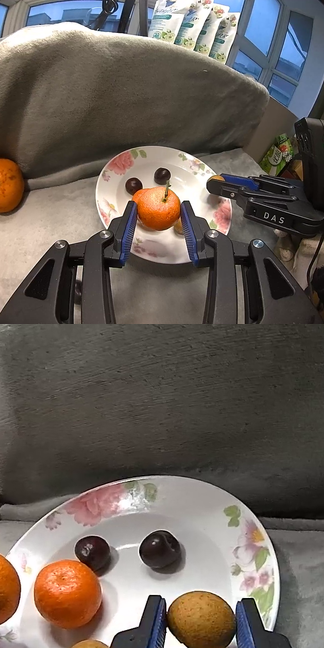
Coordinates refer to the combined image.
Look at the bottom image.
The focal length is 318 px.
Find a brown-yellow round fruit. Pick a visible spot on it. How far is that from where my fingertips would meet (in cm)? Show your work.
Where the fingertips would meet: pixel (199, 613), depth ≈ 12.9 cm
Brown-yellow round fruit: pixel (201, 623), depth ≈ 11.1 cm
Ahead = object depth - fingertip depth = 11.1 - 12.9 = -1.8 cm
Right of the fingertips ≈ 0.1 cm
Down from the fingertips ≈ -0.1 cm
Straight-line distance = √(ahead² + right² + down²) = √((-1.8)² + 0.1² + (-0.1)²) = 1.8 cm
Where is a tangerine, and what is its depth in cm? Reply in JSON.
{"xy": [68, 593], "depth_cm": 16.0}
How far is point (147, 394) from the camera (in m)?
0.169
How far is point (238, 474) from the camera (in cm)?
20.1
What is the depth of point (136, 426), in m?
0.190
